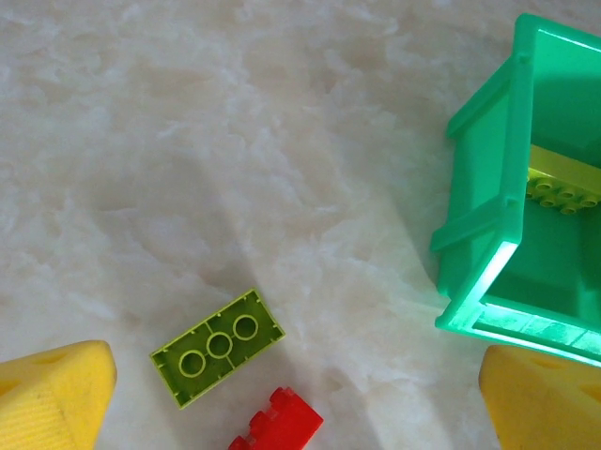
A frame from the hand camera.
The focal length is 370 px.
What's the depth to the green bin at (520, 276) (centimeters)? Round it. Leave out the unit.
25
How far must the end effector move forward until its tips are level with the yellow-green lego at (564, 183) (centimeters)? Round it. Leave out the unit.
16
How far does the yellow-green lego at (564, 183) sit to either side of the jaws (centimeters)? Round it. Leave out the unit. Positive means right.
+17
To grab the green bin at (520, 276), do I steer left or right?
right
